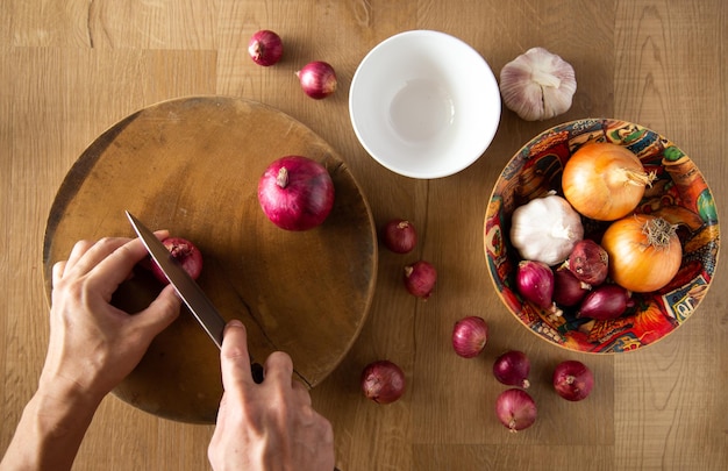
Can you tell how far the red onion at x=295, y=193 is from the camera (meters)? Depth: 0.630 meters.
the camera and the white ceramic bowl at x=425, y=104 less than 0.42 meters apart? no
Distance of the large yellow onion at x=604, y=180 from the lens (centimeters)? About 62.8 centimeters.
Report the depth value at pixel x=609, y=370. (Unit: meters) 0.715 meters, roughly.
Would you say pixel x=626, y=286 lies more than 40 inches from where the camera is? no
